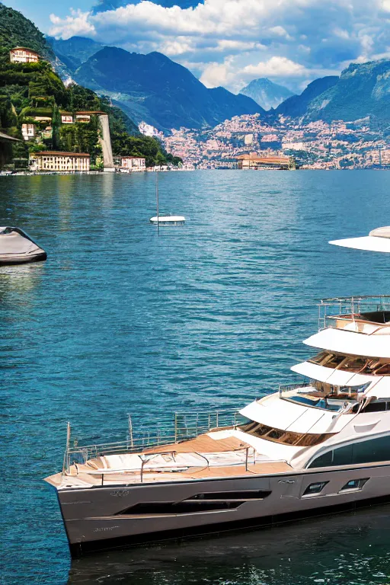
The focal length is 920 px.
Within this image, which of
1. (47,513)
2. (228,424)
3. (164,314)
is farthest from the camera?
(164,314)

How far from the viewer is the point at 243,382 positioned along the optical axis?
115ft

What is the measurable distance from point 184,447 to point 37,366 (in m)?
15.3

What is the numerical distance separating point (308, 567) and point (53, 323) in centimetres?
2818

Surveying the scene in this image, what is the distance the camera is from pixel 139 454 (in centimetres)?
2267

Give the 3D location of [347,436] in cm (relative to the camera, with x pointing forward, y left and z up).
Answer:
(2264, -374, -352)

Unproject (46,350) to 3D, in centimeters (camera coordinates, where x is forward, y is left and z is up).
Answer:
(4006, 642, -253)

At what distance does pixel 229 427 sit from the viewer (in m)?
24.9

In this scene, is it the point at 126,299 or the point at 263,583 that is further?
the point at 126,299

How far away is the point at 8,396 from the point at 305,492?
14.3 m

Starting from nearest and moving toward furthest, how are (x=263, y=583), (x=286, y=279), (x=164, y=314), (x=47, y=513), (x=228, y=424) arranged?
(x=263, y=583), (x=47, y=513), (x=228, y=424), (x=164, y=314), (x=286, y=279)

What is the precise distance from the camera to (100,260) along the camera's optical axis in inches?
2913

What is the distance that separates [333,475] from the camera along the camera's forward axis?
2230 centimetres

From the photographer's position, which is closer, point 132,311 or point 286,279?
point 132,311

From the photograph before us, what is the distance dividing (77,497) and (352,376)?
26.6 feet

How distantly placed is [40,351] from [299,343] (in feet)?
37.4

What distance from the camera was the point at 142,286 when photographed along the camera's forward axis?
60625 millimetres

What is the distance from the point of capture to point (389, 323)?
82.5ft

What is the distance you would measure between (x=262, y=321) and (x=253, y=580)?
27198mm

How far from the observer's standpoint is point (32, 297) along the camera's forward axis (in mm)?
54500

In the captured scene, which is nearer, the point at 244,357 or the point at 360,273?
the point at 244,357

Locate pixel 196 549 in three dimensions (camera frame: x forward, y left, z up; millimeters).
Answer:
(21094, -43, -5867)

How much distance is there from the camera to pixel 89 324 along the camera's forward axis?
1831 inches
